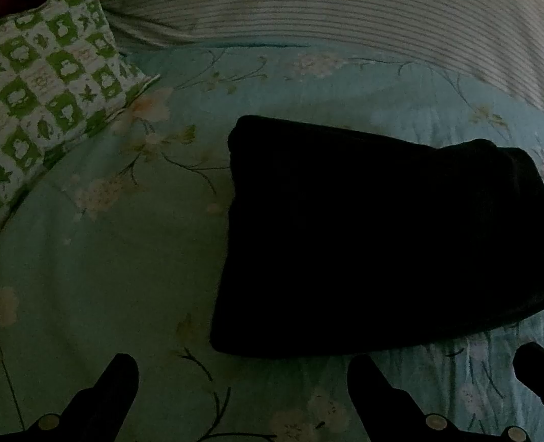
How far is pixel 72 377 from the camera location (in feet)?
0.480

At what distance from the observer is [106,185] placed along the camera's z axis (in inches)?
10.19

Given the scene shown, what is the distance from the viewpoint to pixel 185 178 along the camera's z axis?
26.6 cm

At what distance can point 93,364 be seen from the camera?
0.507ft

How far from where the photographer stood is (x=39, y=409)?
12.7 cm

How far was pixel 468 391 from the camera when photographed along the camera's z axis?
0.468ft

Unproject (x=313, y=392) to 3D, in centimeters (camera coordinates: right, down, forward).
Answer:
(2.4, 9.1, 14.9)

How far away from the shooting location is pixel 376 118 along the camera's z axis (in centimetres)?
32.0

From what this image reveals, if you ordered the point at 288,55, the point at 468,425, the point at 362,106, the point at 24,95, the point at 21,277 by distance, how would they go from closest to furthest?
the point at 468,425 < the point at 21,277 < the point at 24,95 < the point at 362,106 < the point at 288,55

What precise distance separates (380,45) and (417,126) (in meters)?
0.178

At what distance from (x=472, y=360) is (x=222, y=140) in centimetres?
27.8

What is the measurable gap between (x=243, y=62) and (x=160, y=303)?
346 millimetres

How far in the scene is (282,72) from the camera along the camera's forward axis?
377mm

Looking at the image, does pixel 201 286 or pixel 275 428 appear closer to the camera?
pixel 275 428

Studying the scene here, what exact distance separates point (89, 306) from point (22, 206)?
15.1cm

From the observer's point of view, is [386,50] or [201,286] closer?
[201,286]

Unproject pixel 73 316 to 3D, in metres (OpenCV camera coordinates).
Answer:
(-0.135, 0.061, 0.176)

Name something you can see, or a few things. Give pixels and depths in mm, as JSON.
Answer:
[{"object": "green-and-white checked pillow", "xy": [0, 110], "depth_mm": 211}, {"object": "turquoise floral bedsheet", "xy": [71, 298], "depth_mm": 185}]
